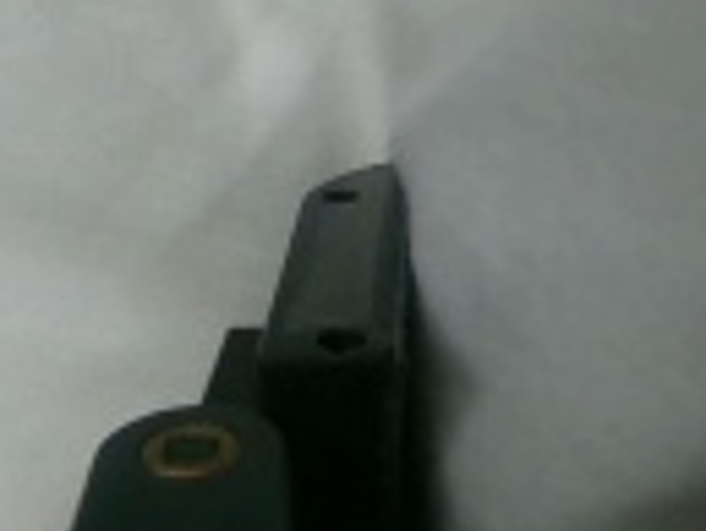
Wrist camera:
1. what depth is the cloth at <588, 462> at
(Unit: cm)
I'd say 7.3 centimetres.
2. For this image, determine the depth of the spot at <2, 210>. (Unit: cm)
Close to 11.7 centimetres.
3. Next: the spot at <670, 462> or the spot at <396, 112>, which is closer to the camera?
Pretty sure it's the spot at <670, 462>.
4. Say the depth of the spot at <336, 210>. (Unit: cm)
About 9.1 centimetres.
